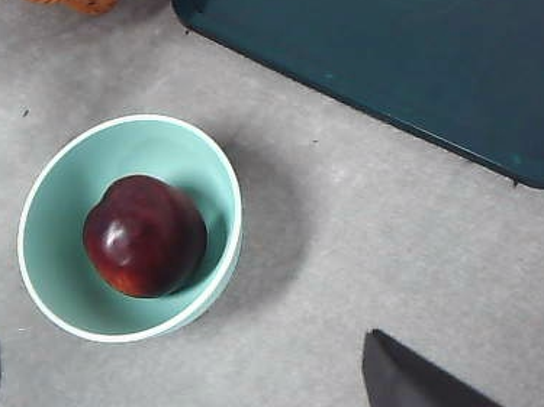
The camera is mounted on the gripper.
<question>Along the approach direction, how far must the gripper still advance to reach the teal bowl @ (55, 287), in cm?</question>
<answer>18.2 centimetres</answer>
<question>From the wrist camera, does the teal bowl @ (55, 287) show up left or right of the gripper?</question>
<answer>Left</answer>
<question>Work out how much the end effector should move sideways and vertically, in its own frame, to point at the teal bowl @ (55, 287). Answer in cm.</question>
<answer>Left 6.3 centimetres, then down 8.8 centimetres</answer>
